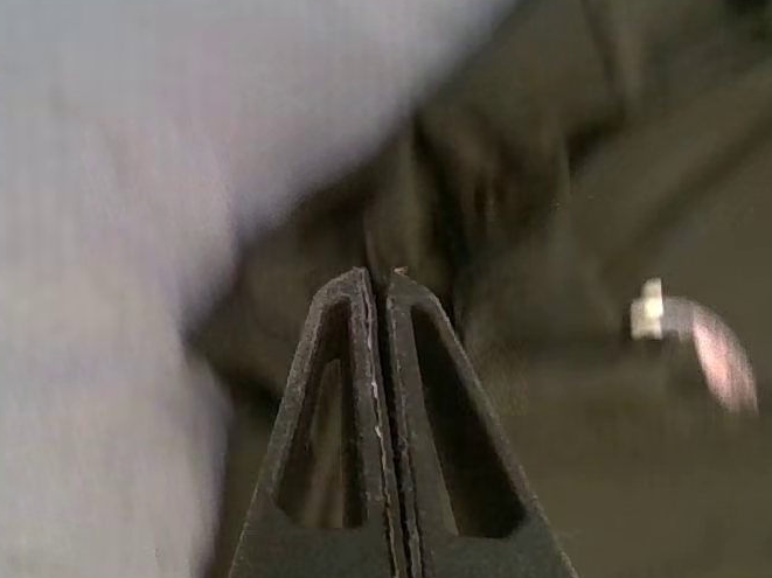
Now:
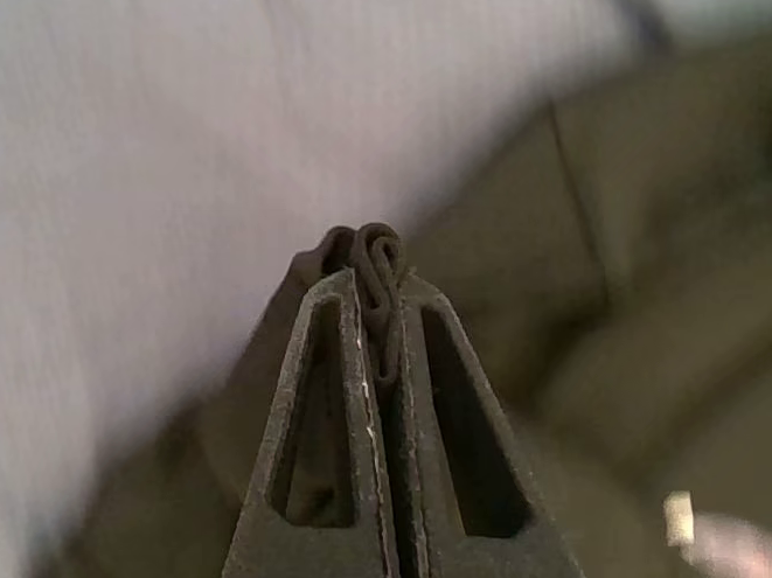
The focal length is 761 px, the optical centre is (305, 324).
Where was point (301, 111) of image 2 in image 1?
out of view
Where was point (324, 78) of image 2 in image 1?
out of view
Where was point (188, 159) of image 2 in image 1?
out of view
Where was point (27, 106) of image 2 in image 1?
out of view
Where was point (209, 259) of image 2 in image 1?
[308, 77]
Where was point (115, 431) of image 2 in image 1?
[243, 217]
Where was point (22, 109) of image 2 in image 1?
out of view
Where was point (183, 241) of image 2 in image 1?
[287, 60]
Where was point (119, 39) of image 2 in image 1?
out of view
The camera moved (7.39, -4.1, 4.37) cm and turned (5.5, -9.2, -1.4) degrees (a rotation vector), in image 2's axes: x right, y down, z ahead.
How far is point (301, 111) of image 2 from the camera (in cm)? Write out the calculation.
Same point in image 1: out of view, so can't triangulate
Estimated depth ≈ 23.6 cm
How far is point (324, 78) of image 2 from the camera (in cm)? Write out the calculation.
Same point in image 1: out of view, so can't triangulate
Estimated depth ≈ 23.9 cm
